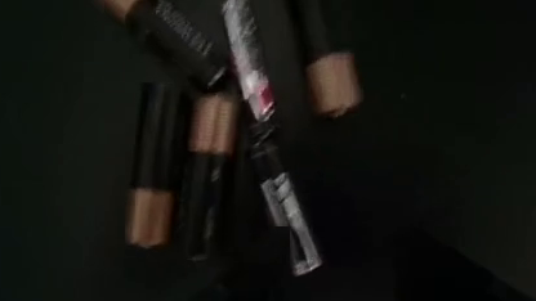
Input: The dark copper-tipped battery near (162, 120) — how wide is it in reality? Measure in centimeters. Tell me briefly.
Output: I'd put it at 1.4 centimeters.
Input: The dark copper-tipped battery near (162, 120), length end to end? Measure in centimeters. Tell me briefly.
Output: Estimated 5.0 centimeters.
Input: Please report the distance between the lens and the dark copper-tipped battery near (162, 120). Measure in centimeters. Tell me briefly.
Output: It's roughly 12.8 centimeters from the lens.
